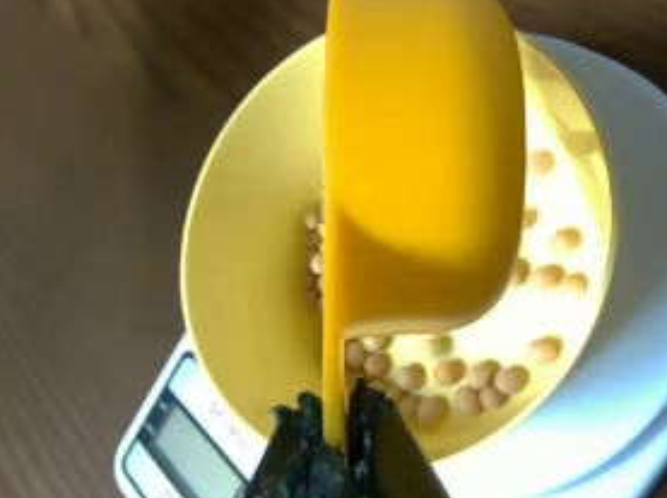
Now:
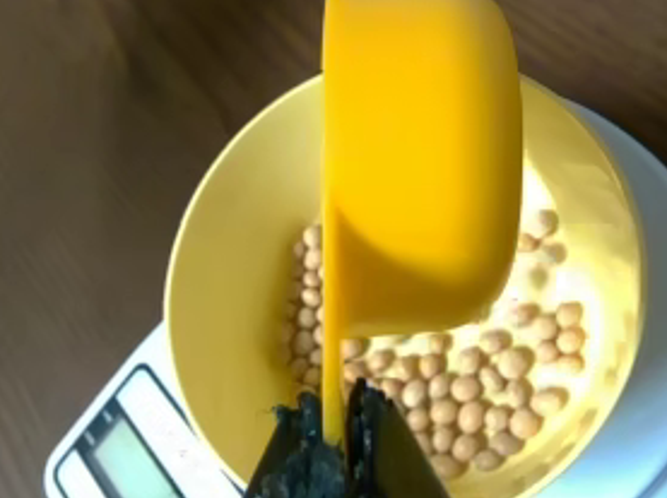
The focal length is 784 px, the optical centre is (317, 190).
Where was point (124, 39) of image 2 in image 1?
[143, 53]
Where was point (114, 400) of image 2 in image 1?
[167, 389]
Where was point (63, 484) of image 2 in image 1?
[132, 474]
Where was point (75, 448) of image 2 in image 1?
[138, 439]
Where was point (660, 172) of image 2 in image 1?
[650, 93]
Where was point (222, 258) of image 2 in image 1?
[233, 238]
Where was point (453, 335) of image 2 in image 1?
hidden
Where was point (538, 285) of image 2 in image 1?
[532, 220]
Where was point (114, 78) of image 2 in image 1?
[138, 90]
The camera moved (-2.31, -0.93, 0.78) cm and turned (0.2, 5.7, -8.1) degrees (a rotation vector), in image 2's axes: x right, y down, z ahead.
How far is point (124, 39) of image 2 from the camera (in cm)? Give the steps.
Match in image 1: (143, 53)
Lens distortion: small
Without the rotation = (143, 53) rotated by (-0.2, -5.7, 8.1) degrees = (81, 23)
Shift in x = 81 - 124 = -43 px
Pixels from centre = 81 - 317 = -236 px
Depth = (focal length × move right - pixels from centre × move ahead) / shift = (784 × (-2.31) - (-236) × 0.78) / (-43) = (-1811.04 - (-184.08)) / (-43) = -1626.96 / (-43) = 37.8 cm
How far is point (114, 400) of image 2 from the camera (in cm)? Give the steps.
Match in image 1: (167, 389)
Lens distortion: small
Without the rotation = (167, 389) rotated by (-0.2, -5.7, 8.1) degrees = (57, 368)
Shift in x = 57 - 114 = -57 px
Pixels from centre = 57 - 317 = -260 px
Depth = (focal length × move right - pixels from centre × move ahead) / shift = (784 × (-2.31) - (-260) × 0.78) / (-57) = (-1811.04 - (-202.8)) / (-57) = -1608.24 / (-57) = 28.2 cm
